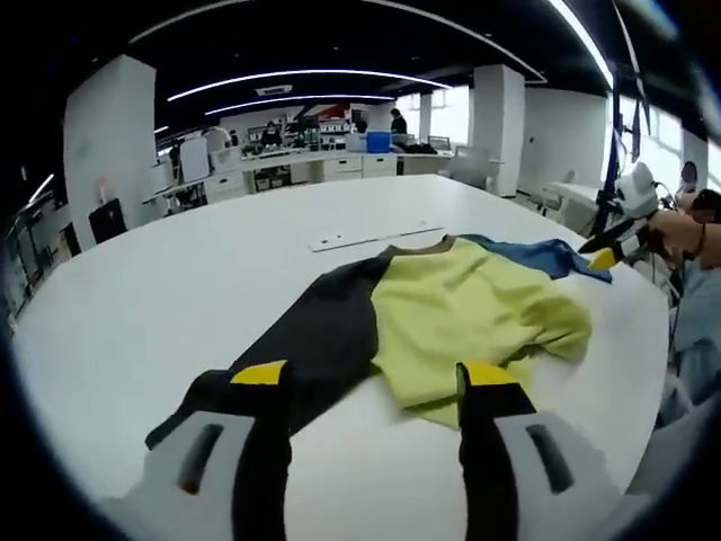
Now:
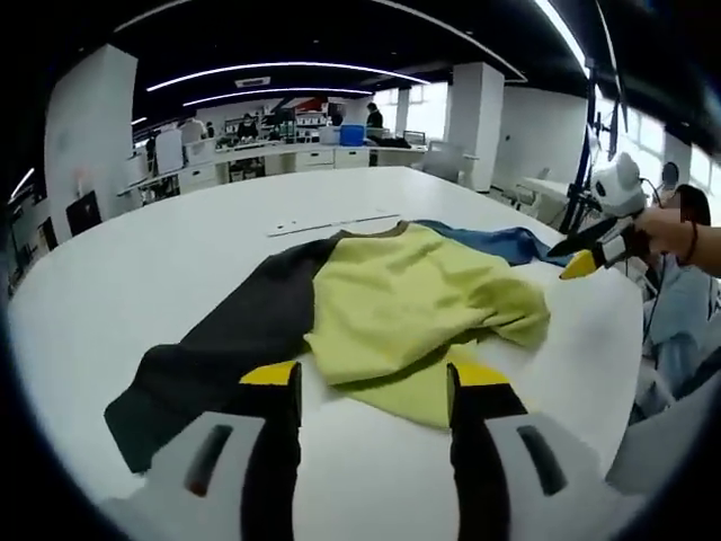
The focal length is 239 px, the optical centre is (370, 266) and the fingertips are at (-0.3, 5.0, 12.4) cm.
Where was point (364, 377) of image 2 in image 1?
[435, 397]
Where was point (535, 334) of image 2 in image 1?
[577, 348]
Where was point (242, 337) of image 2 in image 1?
[304, 361]
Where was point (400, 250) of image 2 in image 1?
[451, 267]
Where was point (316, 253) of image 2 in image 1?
[369, 271]
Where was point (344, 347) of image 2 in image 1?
[413, 369]
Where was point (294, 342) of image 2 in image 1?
[361, 364]
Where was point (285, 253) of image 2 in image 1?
[338, 271]
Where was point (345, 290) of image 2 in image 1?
[403, 308]
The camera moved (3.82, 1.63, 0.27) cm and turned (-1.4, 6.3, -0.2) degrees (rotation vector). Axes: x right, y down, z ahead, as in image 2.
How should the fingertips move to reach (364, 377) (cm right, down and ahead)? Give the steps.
Same point in image 1: (435, 397)
Lens distortion: too large to triangulate
Estimated depth ≈ 17.2 cm
Right of the camera ≈ -0.5 cm
Down from the camera ≈ 8.6 cm
From the fingertips = (right, down, depth) - fingertips = (-0.5, 8.6, 17.2) - (-0.3, 5.0, 12.4) = (-0.2, 3.6, 4.8) cm
Is that point where the fingertips would close? no
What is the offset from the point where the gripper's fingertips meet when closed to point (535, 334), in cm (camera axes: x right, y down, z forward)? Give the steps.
Same point in image 1: (577, 348)
Lens distortion: too large to triangulate
Estimated depth ≈ 20.5 cm
Right of the camera ≈ 17.8 cm
Down from the camera ≈ 7.4 cm
From the fingertips = (right, down, depth) - fingertips = (17.8, 7.4, 20.5) - (-0.3, 5.0, 12.4) = (18.1, 2.4, 8.1) cm
Is that point where the fingertips would close? no
